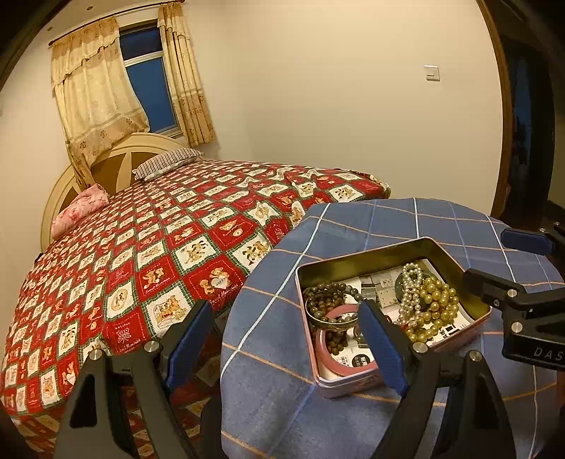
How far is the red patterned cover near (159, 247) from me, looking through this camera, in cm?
44.1 cm
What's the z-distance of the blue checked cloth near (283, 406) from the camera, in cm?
15.6 cm
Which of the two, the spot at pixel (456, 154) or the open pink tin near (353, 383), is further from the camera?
The spot at pixel (456, 154)
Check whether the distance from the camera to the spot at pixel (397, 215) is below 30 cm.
Nope
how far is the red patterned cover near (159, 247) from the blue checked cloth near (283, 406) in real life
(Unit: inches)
16.8 in
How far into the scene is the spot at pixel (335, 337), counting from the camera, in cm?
20.5 cm
